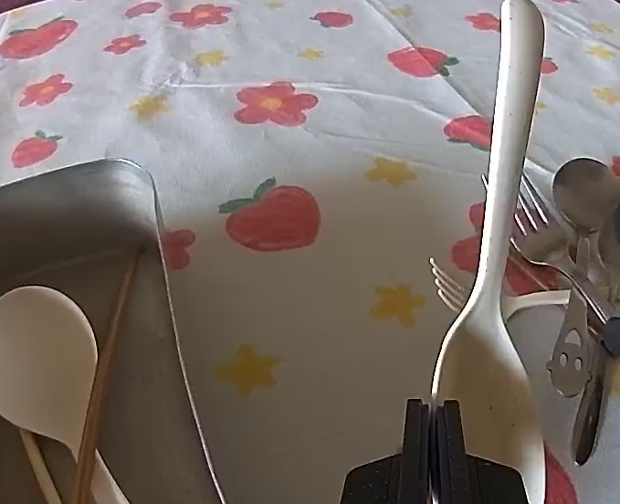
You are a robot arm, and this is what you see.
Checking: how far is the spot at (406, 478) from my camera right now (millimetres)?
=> 91 millimetres
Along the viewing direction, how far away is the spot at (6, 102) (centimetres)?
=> 38.0 centimetres
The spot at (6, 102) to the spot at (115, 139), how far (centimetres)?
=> 12.9 centimetres
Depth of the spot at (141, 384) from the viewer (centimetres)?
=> 22.2 centimetres
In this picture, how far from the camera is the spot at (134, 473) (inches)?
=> 7.7 inches
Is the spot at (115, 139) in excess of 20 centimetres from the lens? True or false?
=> true
